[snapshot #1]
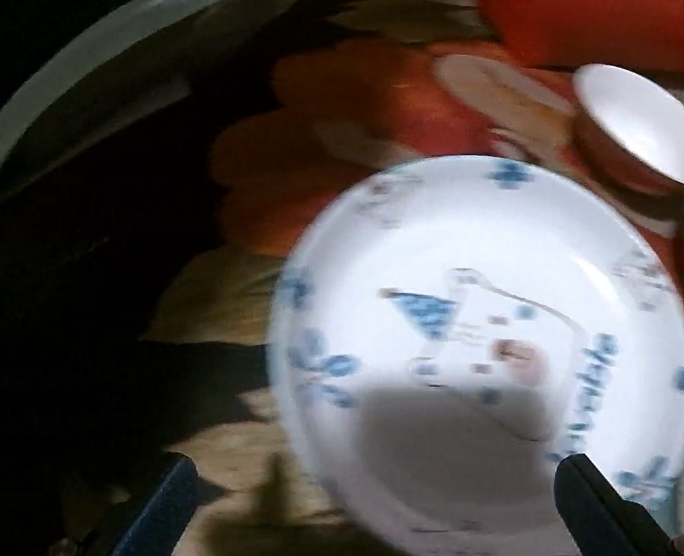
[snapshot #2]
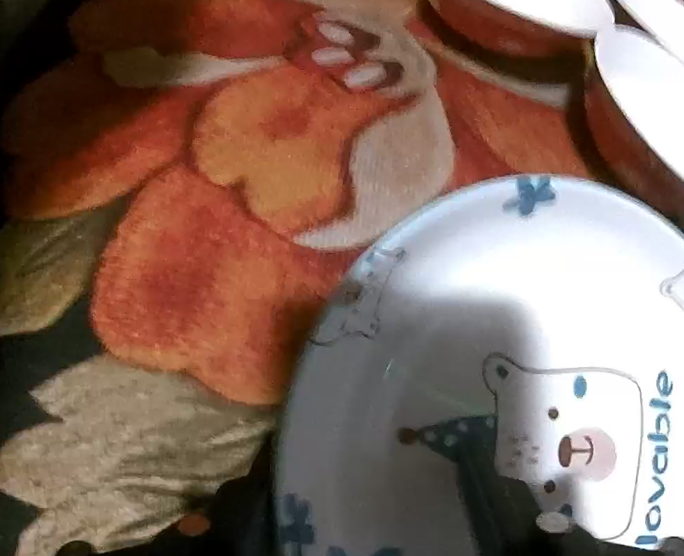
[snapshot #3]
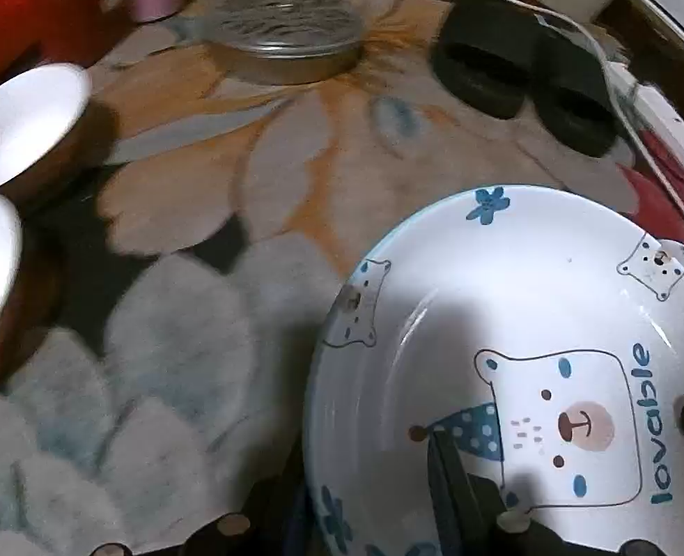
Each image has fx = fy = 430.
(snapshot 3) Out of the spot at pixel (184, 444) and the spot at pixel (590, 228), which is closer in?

The spot at pixel (590, 228).

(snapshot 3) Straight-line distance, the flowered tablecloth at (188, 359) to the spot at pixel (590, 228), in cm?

19.7 centimeters.

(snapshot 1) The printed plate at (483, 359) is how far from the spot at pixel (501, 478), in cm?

5.3 centimeters.

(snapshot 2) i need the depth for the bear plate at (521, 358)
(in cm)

13.2 centimeters.

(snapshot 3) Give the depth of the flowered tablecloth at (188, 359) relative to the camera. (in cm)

20.7 centimeters.

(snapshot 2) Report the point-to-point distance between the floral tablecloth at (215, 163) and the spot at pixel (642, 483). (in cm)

20.6 centimeters.

